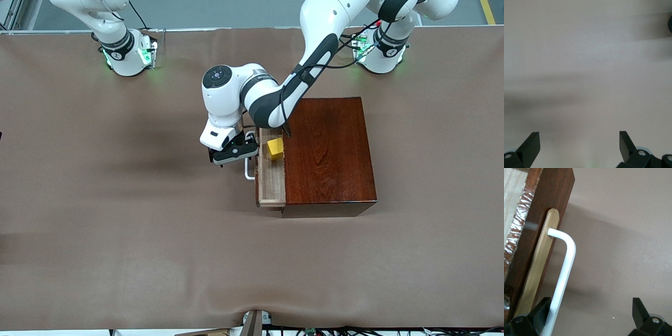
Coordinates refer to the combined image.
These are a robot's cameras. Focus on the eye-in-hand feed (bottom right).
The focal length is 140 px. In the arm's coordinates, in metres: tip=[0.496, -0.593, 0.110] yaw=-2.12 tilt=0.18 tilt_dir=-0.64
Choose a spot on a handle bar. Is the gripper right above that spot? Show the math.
Handle bar: pixel (565, 273)
Where the gripper would land: (595, 288)
Gap right in the picture ≈ -0.024 m
Gap up in the picture ≈ 0.041 m
Picture right, in the arm's axes = (cos(yaw), sin(yaw)) = (cos(-2.12), sin(-2.12)) = (-0.522, -0.853)
Picture up, in the arm's axes = (-sin(yaw), cos(yaw)) = (0.853, -0.522)
Move = gap right · picture right + gap up · picture up = -0.024 · (-0.522, -0.853) + 0.041 · (0.853, -0.522) = (0.048, -0.001) m
Goal = tip + move = (0.496, -0.593) + (0.048, -0.001) = (0.544, -0.594) m
Distance to move = √(0.048² + (-0.001)²) = 0.048 m
Lined up (within 0.02 m)? 0.048 ≥ 0.02, so no
